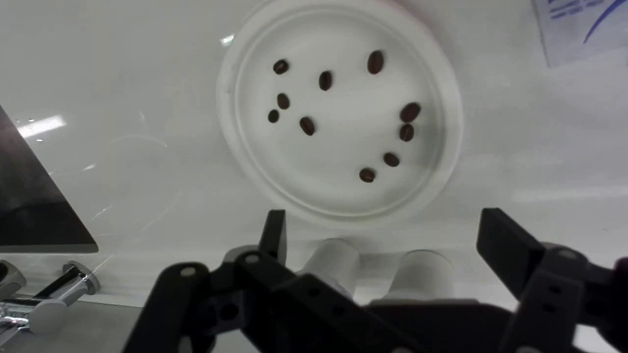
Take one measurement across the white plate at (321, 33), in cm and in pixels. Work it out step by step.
Physical size ≈ 14.7 cm
Edges: (220, 113), (461, 113)
Size in pixels = 461 − 220 = 241 px
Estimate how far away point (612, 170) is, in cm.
18.0
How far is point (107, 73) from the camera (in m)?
0.28
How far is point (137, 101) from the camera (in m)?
0.28
